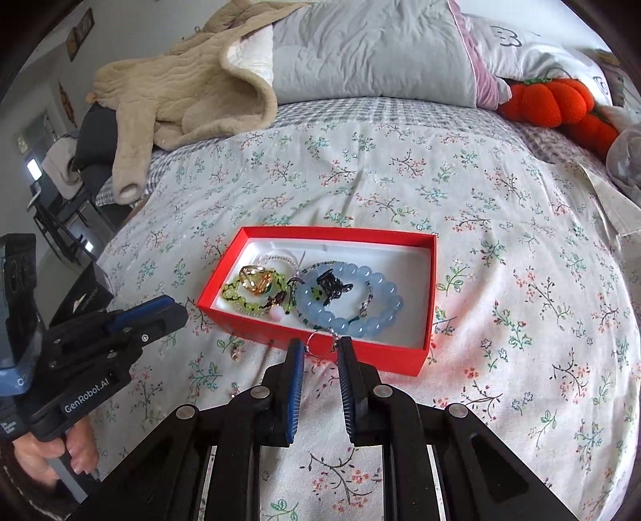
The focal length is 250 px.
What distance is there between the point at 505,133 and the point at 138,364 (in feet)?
2.386

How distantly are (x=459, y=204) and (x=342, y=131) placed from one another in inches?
9.34

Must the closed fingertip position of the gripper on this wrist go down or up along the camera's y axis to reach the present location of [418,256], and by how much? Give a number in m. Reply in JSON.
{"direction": "up", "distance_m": 0.056}

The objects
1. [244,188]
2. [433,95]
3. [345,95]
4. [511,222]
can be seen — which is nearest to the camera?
[511,222]

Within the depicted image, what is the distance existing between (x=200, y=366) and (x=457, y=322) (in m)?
0.240

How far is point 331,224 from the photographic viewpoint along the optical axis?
0.893 ft

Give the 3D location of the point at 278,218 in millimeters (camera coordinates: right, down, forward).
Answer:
(-54, -81, 303)

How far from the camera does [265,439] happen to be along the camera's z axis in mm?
65

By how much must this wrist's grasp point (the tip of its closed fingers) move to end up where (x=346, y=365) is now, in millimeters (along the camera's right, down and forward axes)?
(9, -3, -34)

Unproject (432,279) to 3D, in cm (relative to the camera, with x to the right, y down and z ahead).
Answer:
(7.3, -0.2, 15.1)

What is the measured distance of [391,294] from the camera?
0.167 m

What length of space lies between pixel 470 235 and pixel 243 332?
249mm

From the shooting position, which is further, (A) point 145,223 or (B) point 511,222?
(A) point 145,223

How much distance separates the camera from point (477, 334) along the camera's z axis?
17.3cm

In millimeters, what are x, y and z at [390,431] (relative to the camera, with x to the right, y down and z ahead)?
(20, 43, 60)

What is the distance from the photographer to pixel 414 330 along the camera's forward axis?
0.147 meters

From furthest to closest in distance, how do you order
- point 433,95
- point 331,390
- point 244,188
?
point 433,95 > point 244,188 > point 331,390

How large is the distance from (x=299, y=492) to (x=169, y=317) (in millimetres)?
154

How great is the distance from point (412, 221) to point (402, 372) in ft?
0.539

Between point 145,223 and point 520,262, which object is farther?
point 145,223

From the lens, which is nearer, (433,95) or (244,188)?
(244,188)

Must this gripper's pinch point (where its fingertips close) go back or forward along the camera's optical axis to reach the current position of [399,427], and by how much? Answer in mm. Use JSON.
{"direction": "back", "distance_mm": 69}

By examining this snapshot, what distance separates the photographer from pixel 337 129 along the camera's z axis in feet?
1.235

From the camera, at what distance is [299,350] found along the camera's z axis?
11.1 cm

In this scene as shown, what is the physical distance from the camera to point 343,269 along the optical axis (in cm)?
18.7

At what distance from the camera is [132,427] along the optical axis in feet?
0.560

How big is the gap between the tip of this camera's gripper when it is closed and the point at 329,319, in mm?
38
